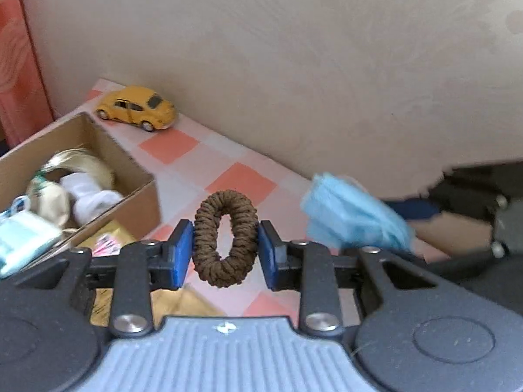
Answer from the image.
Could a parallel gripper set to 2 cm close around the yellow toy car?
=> No
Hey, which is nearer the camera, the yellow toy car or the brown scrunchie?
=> The brown scrunchie
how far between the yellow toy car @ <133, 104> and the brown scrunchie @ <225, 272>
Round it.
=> 31 cm
